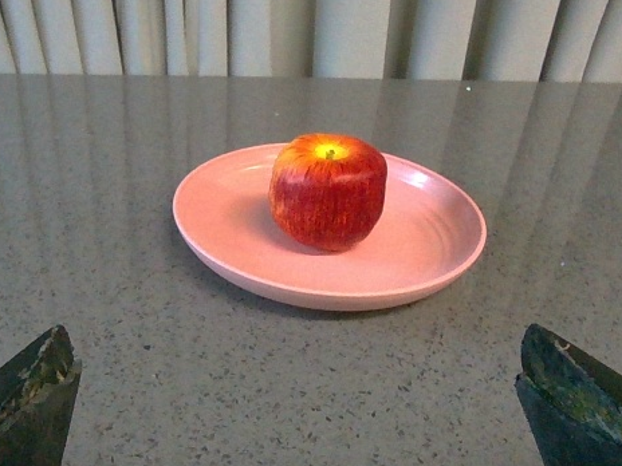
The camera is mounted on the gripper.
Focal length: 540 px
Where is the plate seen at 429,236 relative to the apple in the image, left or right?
Right

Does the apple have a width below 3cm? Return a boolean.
False

